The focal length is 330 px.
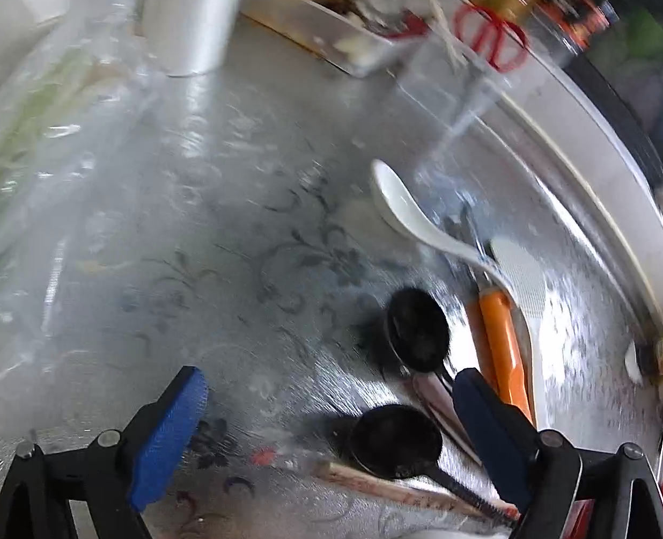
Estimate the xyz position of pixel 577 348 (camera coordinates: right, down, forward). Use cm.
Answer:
(25.2, 7.8, 26.2)

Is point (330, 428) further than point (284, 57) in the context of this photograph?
No

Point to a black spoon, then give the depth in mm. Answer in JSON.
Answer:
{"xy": [396, 441], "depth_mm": 141}

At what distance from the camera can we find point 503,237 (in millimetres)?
267

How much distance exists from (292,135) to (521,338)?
0.762ft

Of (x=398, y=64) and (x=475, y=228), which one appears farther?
(x=398, y=64)

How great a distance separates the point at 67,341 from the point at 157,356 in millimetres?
50

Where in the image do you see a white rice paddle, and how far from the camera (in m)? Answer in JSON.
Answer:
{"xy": [522, 277], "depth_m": 0.243}

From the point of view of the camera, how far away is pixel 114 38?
0.13m

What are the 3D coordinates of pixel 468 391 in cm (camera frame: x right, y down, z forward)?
(4.6, 4.0, 9.8)

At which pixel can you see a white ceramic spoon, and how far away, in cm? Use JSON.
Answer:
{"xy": [410, 212], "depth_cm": 21.4}

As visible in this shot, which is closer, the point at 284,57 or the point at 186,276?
the point at 186,276

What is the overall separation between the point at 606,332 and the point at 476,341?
267 millimetres

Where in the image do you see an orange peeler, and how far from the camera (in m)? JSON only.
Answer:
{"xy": [503, 347], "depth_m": 0.203}

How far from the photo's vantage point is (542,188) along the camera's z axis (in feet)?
1.19

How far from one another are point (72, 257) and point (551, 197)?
49.7cm

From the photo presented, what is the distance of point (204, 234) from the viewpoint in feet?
0.56

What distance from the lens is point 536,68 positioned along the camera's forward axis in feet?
0.93

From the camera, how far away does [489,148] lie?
0.34 meters

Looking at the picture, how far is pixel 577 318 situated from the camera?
0.28 m

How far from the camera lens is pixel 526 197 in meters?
0.33
